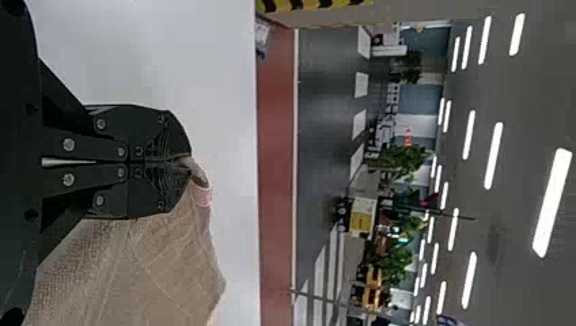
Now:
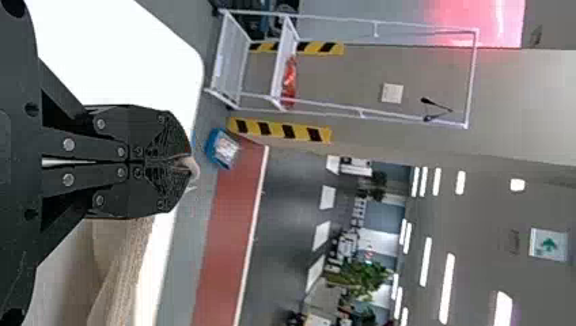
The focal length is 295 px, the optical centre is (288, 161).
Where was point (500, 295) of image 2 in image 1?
[559, 151]
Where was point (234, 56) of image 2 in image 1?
out of view
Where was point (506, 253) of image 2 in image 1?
[571, 108]
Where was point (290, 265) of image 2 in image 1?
[333, 156]
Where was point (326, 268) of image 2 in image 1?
[366, 155]
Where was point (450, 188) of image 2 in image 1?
[502, 48]
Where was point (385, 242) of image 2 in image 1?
[422, 125]
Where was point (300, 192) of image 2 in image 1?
[335, 82]
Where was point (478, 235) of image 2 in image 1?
[535, 96]
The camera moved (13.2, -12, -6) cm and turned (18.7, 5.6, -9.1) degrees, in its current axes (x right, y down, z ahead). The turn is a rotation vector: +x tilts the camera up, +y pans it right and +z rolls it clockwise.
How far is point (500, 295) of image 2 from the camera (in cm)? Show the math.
Match in image 1: (559, 151)
Lens distortion: small
Corrected for the turn = (559, 151) rotated by (-18.7, -5.6, 9.1) degrees = (516, 287)
Shift in x = 516 - 500 = 16 px
Pixels from centre = 516 - 288 = 228 px
Depth = (focal length × move right - pixels from centre × move ahead) / shift = (295 × 13.2 - 228 × (-6)) / 16 = (3894 - (-1368)) / 16 = 5262 / 16 = 328.9 cm
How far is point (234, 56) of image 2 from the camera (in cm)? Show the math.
Match in image 1: out of view, so can't triangulate
Depth by eye ≈ 212.6 cm
